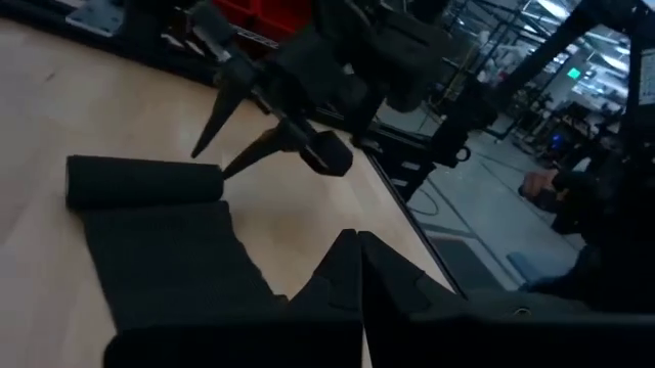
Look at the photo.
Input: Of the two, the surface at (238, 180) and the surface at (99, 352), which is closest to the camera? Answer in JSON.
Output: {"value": "surface at (99, 352)"}
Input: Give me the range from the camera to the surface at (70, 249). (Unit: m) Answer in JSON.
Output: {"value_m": 0.208}
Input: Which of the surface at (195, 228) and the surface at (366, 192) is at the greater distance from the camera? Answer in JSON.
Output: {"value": "surface at (366, 192)"}
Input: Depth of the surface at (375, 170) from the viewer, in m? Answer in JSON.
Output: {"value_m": 0.546}
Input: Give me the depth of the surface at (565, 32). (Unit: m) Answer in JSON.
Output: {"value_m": 0.485}
